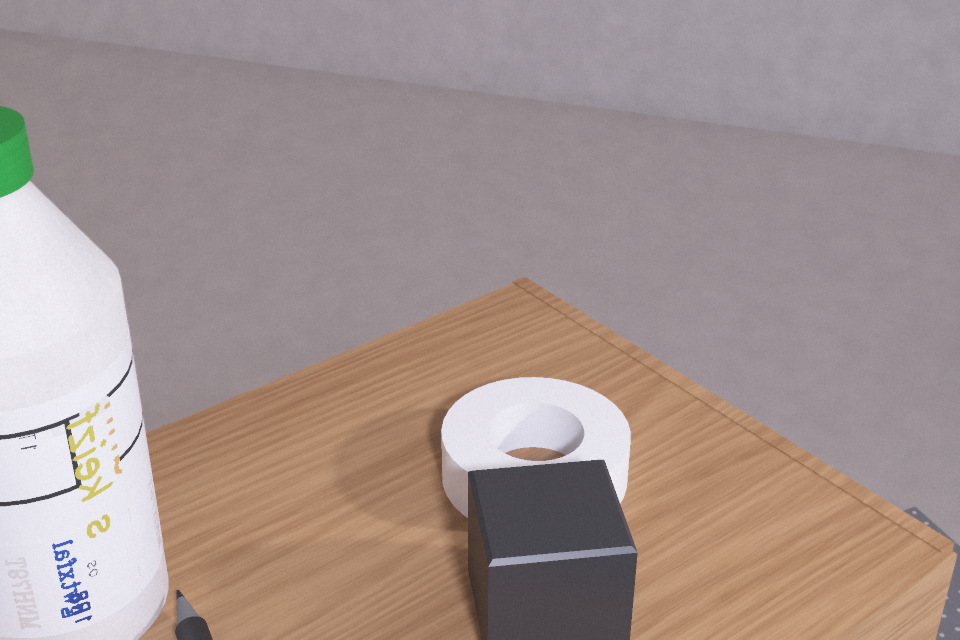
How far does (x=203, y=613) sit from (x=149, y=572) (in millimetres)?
23

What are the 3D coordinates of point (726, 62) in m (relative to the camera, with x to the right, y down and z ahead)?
(0.646, -0.675, 3.536)

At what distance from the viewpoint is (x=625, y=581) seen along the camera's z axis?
37.0cm

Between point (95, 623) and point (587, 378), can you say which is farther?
point (587, 378)

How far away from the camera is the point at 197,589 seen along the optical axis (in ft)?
1.341

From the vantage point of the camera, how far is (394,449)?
46.7cm

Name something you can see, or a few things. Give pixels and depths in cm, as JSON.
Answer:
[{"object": "block", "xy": [550, 553], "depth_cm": 36.3}]

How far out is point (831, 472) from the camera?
1.500 feet

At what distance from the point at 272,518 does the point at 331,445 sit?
0.042 meters

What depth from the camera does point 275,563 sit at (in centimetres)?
41.9

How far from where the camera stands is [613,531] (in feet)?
1.216

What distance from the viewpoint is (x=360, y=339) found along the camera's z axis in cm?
272.3

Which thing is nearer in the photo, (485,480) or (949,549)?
(485,480)

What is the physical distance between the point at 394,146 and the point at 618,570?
125.33 inches

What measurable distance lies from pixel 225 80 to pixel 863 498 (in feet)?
11.833

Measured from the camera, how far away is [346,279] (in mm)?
2924

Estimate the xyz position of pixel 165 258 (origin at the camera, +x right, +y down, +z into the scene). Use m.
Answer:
(-0.699, -0.137, 2.998)
